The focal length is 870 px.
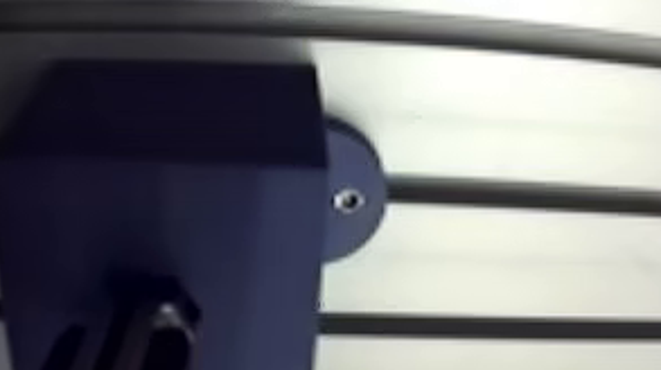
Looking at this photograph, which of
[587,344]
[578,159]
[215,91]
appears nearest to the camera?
[215,91]

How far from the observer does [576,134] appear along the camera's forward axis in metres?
0.26

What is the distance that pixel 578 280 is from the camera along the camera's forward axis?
0.28 metres

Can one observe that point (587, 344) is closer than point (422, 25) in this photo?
No

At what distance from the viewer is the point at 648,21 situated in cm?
23.9

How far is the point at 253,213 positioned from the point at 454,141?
0.09 m

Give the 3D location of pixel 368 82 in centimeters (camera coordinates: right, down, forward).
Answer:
(1.1, -2.9, 24.5)

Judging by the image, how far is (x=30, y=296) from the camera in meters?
0.18

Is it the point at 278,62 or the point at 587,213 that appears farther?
the point at 587,213

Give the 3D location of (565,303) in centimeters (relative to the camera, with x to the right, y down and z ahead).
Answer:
(7.9, 3.9, 28.1)

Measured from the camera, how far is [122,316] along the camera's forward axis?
0.548ft

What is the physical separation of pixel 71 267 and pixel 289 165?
0.05m

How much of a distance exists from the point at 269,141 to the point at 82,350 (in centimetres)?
6.3

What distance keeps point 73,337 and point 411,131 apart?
4.94 inches

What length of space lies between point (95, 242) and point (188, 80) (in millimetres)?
60

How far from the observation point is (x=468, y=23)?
0.804 ft

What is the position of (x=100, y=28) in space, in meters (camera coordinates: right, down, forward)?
(-0.064, -0.045, 0.236)

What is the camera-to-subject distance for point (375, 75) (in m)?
0.24

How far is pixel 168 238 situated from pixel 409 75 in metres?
0.10

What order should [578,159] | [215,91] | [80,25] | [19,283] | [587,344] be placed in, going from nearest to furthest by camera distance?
[19,283]
[215,91]
[80,25]
[578,159]
[587,344]

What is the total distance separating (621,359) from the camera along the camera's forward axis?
0.29m

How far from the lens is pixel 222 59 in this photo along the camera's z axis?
0.24 metres
